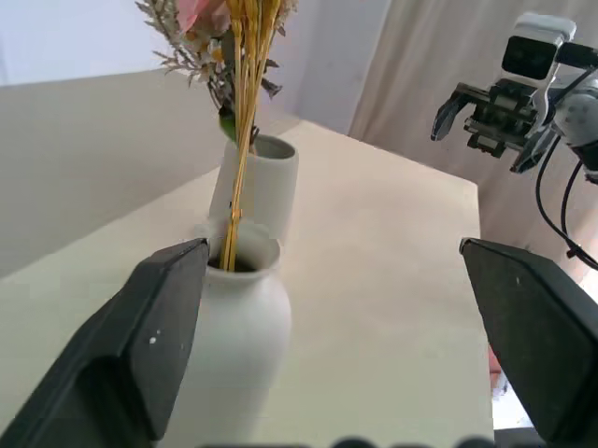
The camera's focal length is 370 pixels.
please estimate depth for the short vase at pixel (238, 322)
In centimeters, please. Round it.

16

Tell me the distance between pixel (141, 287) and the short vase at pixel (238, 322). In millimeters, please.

96

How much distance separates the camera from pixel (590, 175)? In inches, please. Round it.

16

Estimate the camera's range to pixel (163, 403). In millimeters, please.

69

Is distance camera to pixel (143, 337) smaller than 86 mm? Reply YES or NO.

YES

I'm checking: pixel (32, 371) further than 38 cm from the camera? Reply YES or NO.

NO

